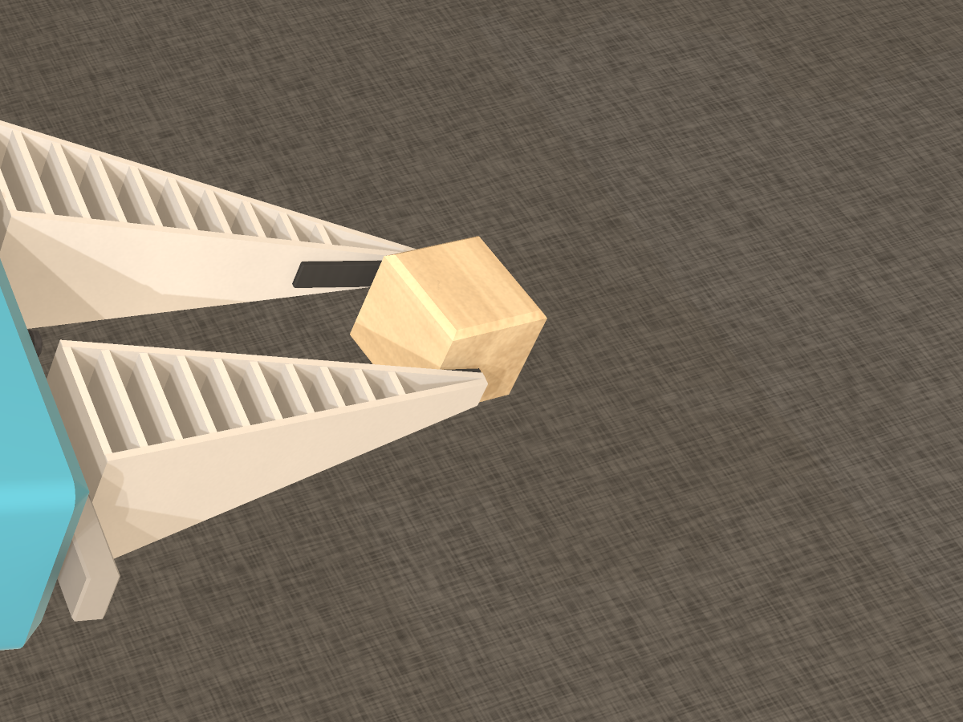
**Question:** Point [696, 399] — depth?
**Answer:** It's 161.8 centimetres away.

**Question:** Where along the depth axis is the block located at [449, 314], counting from the camera?
**Answer:** 51.8 centimetres, roughly.

**Question:** Give me the range from the camera to point [54, 592].
**Answer:** 150.4 centimetres.

**Question:** Which object has the greater depth, point [286, 200] or point [456, 256]?
**Answer:** That would be point [286, 200].

**Question:** Please tell me the depth of point [112, 451] as seen from the camera.
**Answer:** It's roughly 47.1 centimetres from the lens.

**Question:** distance camera point [267, 423]
**Answer:** 48.1 centimetres.

**Question:** 25 centimetres — is point [226, 463] closer than that to the camera? Answer yes or no.
**Answer:** No.

